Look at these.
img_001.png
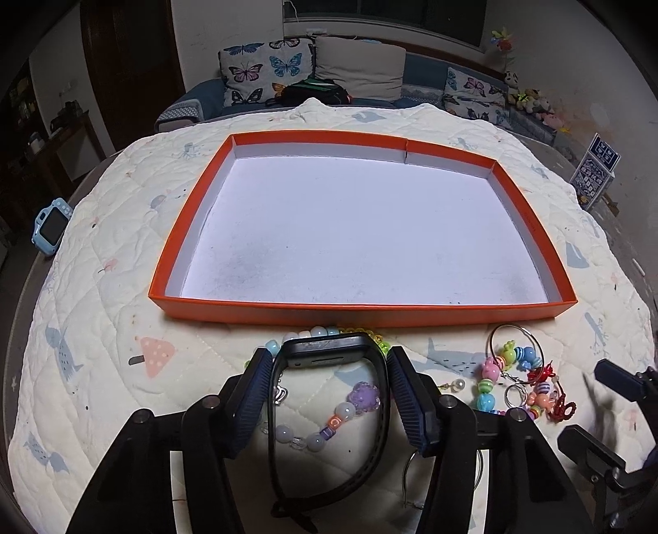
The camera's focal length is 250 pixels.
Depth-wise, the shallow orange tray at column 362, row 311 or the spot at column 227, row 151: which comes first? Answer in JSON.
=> {"value": "shallow orange tray at column 362, row 311"}
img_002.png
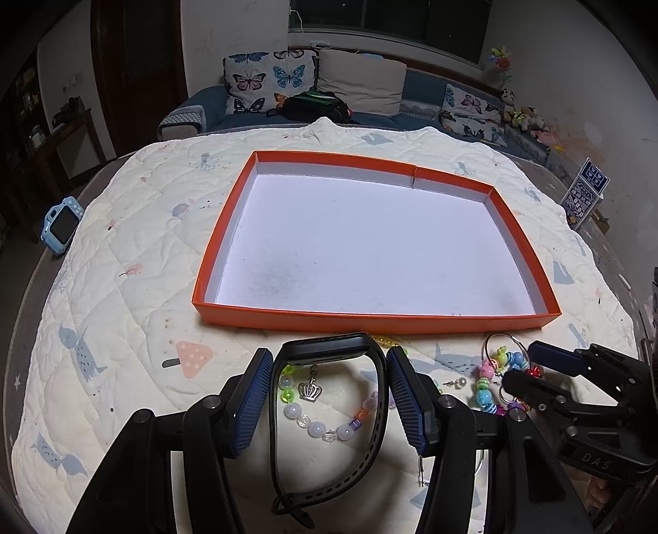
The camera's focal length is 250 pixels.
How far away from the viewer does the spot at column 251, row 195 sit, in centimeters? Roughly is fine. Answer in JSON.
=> {"value_cm": 24}
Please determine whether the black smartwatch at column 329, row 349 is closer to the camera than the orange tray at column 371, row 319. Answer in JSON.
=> {"value": true}
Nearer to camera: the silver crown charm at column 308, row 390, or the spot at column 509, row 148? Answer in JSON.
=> {"value": "silver crown charm at column 308, row 390"}
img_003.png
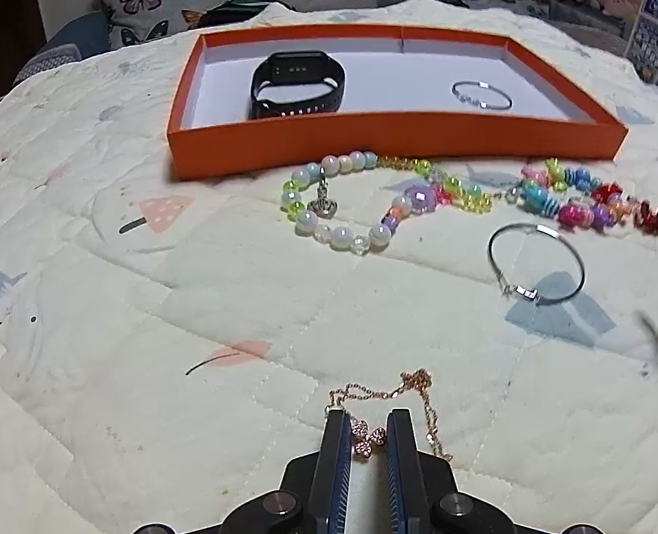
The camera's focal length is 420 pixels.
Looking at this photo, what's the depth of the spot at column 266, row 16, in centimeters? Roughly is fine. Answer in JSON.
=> {"value_cm": 43}
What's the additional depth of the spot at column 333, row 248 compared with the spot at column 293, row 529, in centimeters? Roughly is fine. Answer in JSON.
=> {"value_cm": 12}
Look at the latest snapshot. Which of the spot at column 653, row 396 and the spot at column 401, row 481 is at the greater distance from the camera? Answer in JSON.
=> {"value": "spot at column 653, row 396"}
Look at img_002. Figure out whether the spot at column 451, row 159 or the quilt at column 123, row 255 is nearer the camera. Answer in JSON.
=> {"value": "quilt at column 123, row 255"}
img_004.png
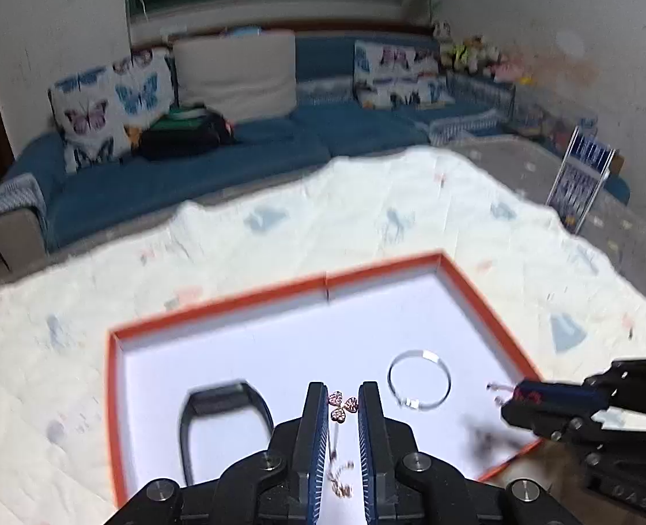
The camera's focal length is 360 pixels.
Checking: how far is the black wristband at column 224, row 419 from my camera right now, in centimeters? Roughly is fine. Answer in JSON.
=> {"value_cm": 22}
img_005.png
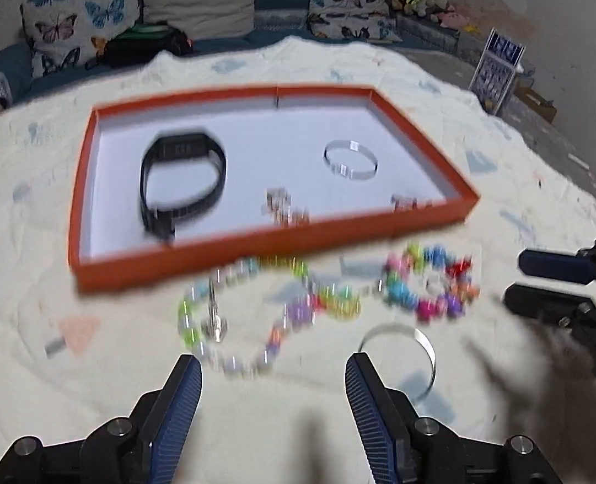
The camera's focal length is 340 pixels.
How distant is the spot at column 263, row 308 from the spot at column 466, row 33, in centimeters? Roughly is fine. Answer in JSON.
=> {"value_cm": 211}
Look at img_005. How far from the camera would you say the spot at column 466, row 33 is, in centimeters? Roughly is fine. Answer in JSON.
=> {"value_cm": 153}
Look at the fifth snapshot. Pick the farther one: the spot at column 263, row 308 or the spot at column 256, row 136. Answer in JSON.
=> {"value": "spot at column 256, row 136"}
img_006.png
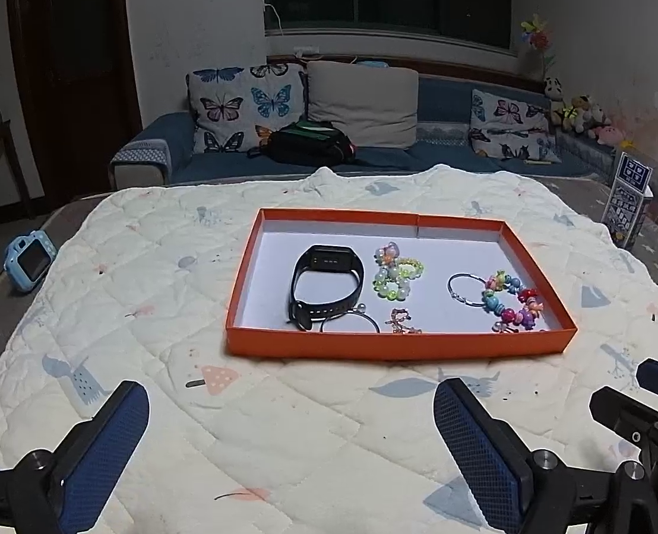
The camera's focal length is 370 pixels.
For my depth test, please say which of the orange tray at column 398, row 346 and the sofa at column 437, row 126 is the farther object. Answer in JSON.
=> {"value": "sofa"}
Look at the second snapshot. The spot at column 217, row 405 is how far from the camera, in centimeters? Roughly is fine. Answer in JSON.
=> {"value_cm": 7}
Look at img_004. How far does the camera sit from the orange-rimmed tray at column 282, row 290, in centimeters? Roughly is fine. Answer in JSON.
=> {"value_cm": 28}
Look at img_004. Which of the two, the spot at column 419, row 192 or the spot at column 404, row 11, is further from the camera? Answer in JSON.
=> {"value": "spot at column 404, row 11"}
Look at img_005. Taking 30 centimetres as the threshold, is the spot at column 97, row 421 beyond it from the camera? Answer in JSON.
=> {"value": false}
